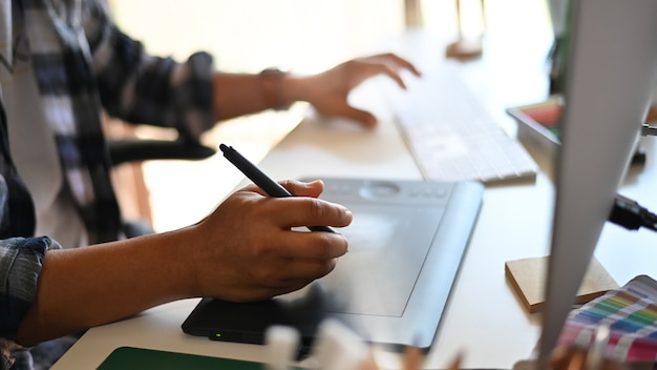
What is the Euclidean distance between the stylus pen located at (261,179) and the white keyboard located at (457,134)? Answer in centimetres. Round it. The segment joining the stylus pen located at (261,179) and the white keyboard located at (457,134) has a length of 38 cm.
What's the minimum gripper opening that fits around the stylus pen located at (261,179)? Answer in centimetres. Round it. In reality, the stylus pen located at (261,179) is 1 cm wide.
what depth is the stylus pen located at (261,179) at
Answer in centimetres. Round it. The camera's distance to the stylus pen located at (261,179) comes out to 96 cm.
